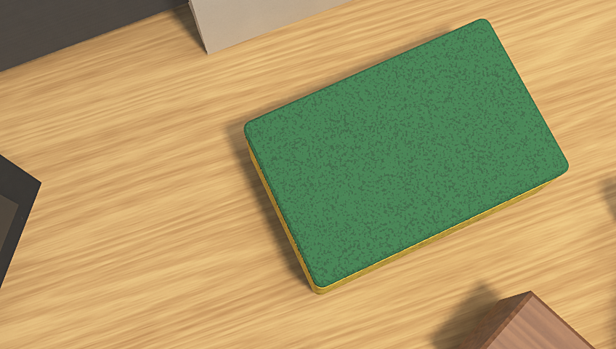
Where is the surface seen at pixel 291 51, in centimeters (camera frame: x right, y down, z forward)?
(-0.7, -5.4, 34.1)

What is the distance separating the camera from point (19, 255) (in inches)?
12.57

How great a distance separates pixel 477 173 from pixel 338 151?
52mm

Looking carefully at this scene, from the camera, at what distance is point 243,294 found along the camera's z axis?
0.32 meters

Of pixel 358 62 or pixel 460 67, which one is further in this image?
pixel 358 62

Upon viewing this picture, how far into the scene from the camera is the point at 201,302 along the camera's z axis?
31.5 centimetres

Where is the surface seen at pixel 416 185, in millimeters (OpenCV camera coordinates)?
(40, 4, 285)

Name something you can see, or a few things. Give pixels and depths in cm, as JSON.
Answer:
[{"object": "sponge", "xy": [402, 154], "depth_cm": 28.8}]

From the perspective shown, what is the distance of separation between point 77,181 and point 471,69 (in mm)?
166

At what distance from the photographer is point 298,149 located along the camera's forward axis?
28.8 centimetres

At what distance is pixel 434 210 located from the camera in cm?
28.3

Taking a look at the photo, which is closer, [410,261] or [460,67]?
[460,67]

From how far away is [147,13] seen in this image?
0.33 metres

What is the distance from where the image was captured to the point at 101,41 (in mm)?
341

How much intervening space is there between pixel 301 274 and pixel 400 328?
0.149ft

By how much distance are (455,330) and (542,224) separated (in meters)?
0.06

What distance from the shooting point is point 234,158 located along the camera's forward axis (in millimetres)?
329

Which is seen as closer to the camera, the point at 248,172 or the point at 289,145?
the point at 289,145
